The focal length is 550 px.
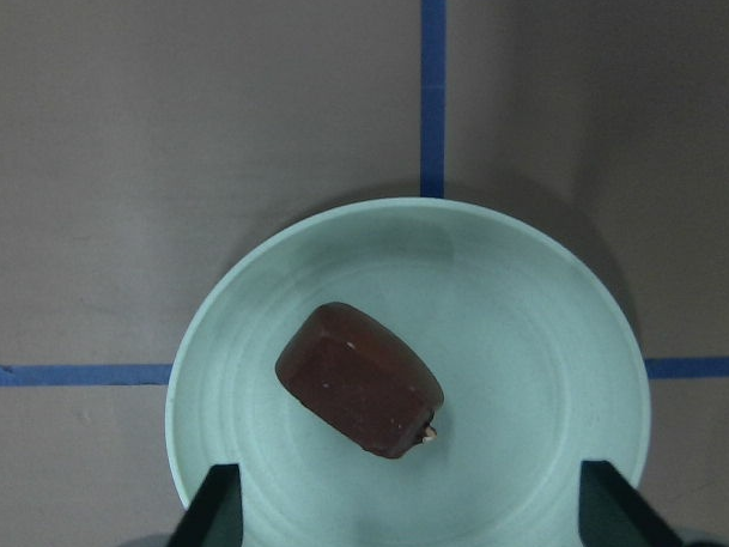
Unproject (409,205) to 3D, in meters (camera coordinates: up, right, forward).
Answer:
(0.025, 0.017, 0.205)

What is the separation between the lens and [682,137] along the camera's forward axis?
224 mm

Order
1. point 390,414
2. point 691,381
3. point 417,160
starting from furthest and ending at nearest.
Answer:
point 691,381
point 417,160
point 390,414

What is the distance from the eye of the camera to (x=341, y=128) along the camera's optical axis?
224 mm

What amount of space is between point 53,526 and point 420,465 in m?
0.181

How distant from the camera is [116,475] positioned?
0.859 feet

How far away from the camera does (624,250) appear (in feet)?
0.771

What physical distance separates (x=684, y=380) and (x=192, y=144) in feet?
0.781

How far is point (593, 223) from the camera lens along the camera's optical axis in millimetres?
233

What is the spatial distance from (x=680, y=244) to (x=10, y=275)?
0.945 feet

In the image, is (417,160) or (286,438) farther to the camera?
(286,438)

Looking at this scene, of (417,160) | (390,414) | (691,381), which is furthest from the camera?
(691,381)

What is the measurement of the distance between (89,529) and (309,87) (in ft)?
0.765

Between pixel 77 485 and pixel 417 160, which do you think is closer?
pixel 417 160

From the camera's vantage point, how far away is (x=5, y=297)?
0.793ft

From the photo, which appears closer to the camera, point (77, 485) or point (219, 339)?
point (219, 339)

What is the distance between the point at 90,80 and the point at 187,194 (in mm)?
58

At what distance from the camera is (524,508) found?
0.257 meters

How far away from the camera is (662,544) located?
0.110 meters

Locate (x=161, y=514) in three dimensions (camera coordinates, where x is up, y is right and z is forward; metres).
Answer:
(-0.116, -0.098, 0.266)

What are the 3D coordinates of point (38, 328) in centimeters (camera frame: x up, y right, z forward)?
(-2.4, -14.4, 24.5)

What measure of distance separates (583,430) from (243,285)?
159mm

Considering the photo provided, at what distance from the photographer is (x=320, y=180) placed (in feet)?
0.751
